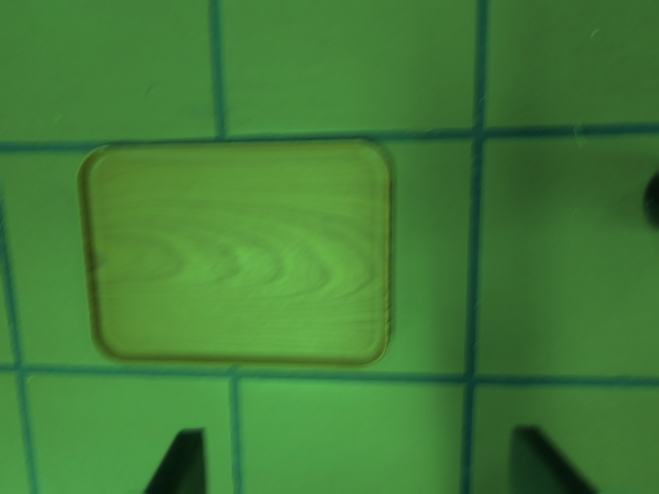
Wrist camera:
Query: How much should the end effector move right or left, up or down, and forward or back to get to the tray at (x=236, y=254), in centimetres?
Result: Left 9.4 cm, then up 2.5 cm, then forward 34.4 cm.
